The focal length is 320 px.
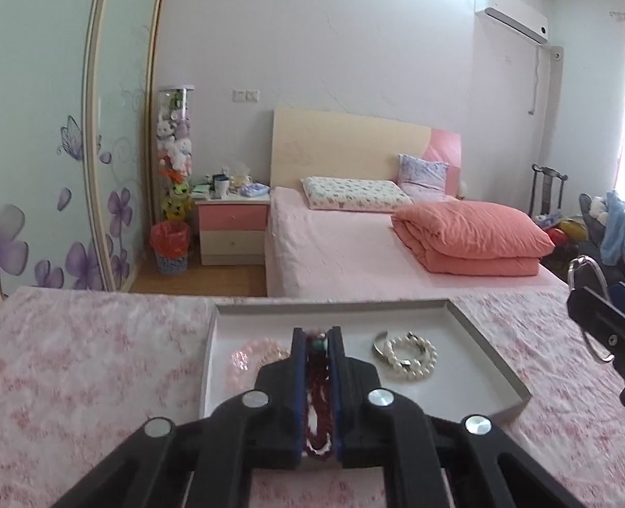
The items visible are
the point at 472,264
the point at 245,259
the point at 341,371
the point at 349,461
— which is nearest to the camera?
the point at 349,461

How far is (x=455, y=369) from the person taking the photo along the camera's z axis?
0.339 meters

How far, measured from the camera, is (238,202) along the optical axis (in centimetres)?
189.2

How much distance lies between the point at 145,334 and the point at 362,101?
2198 mm

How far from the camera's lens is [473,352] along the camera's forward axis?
35.8 cm

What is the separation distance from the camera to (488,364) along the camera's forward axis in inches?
12.95

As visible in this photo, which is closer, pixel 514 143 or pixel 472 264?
pixel 472 264

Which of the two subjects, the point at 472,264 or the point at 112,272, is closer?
the point at 472,264

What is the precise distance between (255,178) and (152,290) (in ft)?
3.466

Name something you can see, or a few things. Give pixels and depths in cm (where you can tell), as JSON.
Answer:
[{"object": "pink bead bracelet", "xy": [256, 355]}, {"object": "floral bedspread", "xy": [61, 388], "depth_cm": 23.9}, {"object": "dark red bead bracelet", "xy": [318, 404]}]

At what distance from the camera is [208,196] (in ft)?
6.253

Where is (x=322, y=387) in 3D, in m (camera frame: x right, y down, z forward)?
(0.003, 0.048, 0.107)

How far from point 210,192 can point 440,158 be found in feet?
5.686

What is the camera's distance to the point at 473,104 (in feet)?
7.255

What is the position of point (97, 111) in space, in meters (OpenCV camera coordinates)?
(-1.014, -0.675, 1.129)

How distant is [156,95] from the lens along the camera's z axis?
1.798 meters

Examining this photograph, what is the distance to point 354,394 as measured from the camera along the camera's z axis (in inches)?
3.17

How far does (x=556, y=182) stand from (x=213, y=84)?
2.919m
